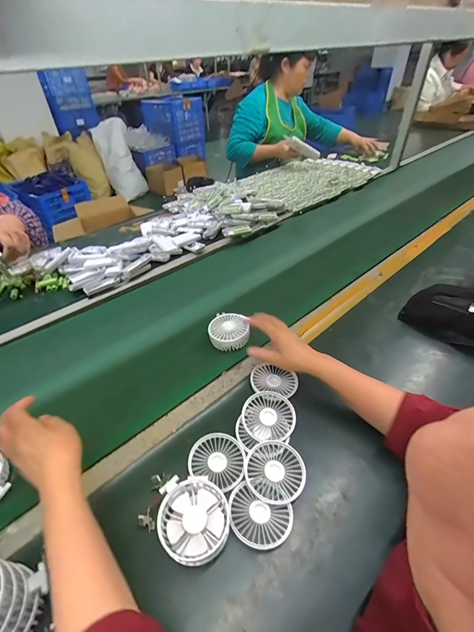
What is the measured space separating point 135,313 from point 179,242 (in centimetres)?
28.5

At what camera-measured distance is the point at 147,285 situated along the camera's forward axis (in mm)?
836

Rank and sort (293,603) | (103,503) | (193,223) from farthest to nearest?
1. (193,223)
2. (103,503)
3. (293,603)

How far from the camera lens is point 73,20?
22.7 cm

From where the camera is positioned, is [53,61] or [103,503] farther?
[103,503]

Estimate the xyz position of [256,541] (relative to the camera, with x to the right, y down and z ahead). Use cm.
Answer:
(2.5, 29.6, 38.4)

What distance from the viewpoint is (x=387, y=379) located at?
60.4 centimetres

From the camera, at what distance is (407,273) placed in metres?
0.855

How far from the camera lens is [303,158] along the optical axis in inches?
59.76

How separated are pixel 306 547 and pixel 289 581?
0.144 feet

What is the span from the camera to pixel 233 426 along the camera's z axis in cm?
50.4

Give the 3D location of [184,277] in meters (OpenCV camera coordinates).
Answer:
(-0.158, -0.111, 0.898)

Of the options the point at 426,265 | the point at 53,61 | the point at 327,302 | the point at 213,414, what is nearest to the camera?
the point at 53,61

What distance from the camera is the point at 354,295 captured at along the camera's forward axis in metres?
0.789

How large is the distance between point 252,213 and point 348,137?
896 millimetres

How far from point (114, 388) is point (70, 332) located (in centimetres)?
17.1

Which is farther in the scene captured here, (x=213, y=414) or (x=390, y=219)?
(x=390, y=219)

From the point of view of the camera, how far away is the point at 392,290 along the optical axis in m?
0.789

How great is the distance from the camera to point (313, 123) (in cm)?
153.6

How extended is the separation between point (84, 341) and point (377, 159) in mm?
1654

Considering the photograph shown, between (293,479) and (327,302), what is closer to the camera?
(293,479)

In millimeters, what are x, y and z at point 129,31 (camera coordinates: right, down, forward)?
(-88, -229, 254)

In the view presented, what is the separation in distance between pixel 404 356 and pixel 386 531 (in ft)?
1.133
